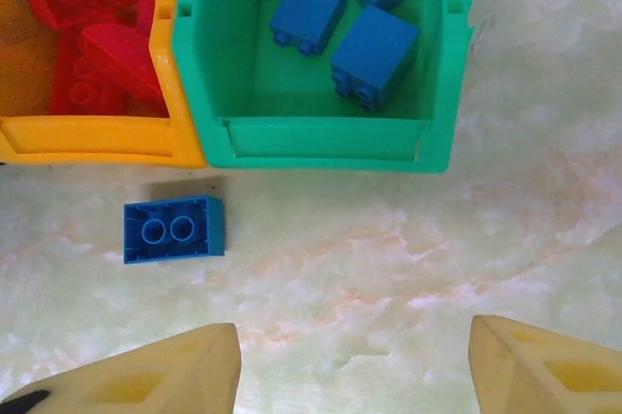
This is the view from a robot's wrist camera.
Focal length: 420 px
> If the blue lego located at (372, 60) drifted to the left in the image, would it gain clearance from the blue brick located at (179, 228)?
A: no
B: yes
A
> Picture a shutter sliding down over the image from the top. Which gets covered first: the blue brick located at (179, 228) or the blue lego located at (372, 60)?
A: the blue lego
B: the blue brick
A
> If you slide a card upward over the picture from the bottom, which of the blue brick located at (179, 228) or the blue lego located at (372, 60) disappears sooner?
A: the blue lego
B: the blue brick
B
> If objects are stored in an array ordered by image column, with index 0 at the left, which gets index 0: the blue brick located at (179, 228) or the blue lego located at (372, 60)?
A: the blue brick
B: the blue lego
A
